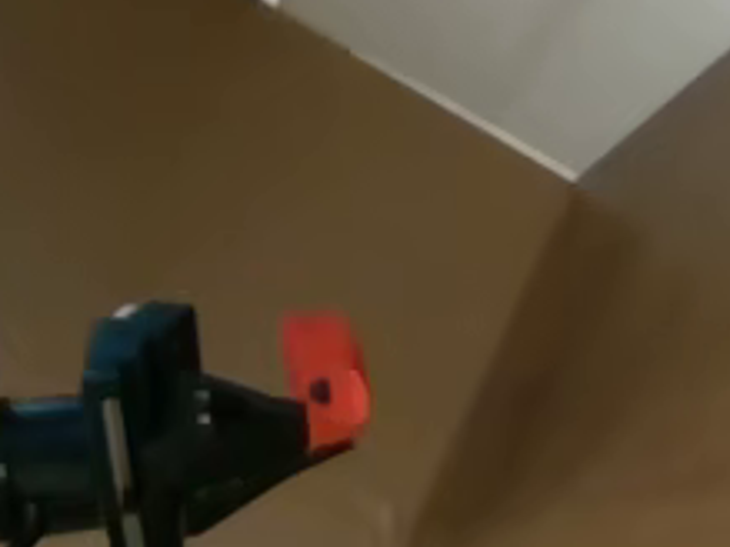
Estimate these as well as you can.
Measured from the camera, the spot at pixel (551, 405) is thirty-two inches away.
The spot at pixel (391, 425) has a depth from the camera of forty-one inches.
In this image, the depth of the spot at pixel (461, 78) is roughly forty-three inches.
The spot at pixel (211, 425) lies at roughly eighteen inches from the camera.
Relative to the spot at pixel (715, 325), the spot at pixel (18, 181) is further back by eighteen inches.
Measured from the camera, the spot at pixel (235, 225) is forty-three inches away.
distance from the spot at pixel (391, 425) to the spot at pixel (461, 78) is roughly fourteen inches
